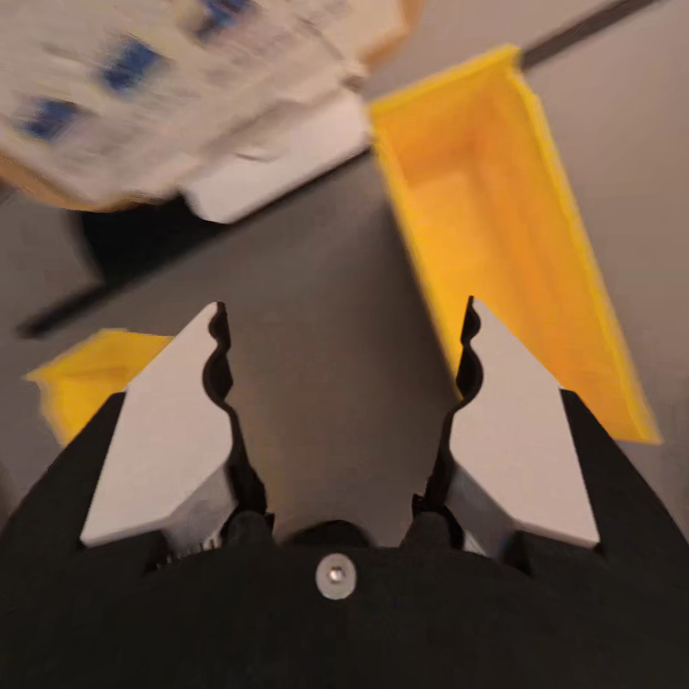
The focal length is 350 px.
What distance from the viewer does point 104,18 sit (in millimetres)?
194

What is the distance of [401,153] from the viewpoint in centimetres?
31.3

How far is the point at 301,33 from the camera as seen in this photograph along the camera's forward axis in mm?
230

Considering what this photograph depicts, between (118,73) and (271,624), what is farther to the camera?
(118,73)

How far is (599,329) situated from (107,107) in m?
0.38

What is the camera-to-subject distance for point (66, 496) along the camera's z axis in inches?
2.62

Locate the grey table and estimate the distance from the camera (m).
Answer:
(318, 264), 0.415 m

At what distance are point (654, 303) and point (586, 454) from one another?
41.1cm

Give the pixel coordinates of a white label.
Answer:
[144, 45]

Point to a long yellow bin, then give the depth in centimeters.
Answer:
(514, 236), 33.5 centimeters

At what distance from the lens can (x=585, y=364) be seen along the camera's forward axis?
11.30 inches

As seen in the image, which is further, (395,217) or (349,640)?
(395,217)

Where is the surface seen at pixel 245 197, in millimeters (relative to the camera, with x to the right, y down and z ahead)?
(-117, -176, 415)

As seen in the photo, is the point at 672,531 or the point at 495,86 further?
the point at 495,86

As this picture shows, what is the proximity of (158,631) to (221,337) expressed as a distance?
8.8 centimetres

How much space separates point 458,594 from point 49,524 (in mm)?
67

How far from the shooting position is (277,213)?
0.42 meters

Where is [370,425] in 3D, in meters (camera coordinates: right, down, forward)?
(0.031, 0.095, 0.426)

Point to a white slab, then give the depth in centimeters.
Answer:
(281,168), 40.6 centimeters

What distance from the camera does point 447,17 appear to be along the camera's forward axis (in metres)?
0.37

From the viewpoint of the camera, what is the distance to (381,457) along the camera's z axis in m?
0.43
